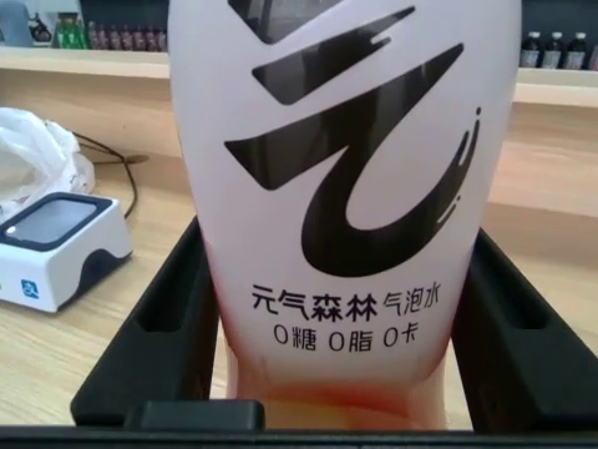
> In this picture, how far from the camera is the surface at (91, 213)? Roughly is fine.
0.40 metres
> Would the surface at (140, 173) be farther from the viewpoint than the surface at (137, 36)?
No
> Check: the surface at (10, 275) nearer than 0.89 metres to camera?
Yes
> How far does the camera sit from the surface at (313, 313)? Roughly is fine.
0.08 metres
> How much farther from the camera is the surface at (536, 256) than the surface at (148, 306)? Roughly is fine.
0.35 metres
> Give me the direct distance from the surface at (148, 306) to the surface at (10, 275). Roughly is fine.
0.36 metres
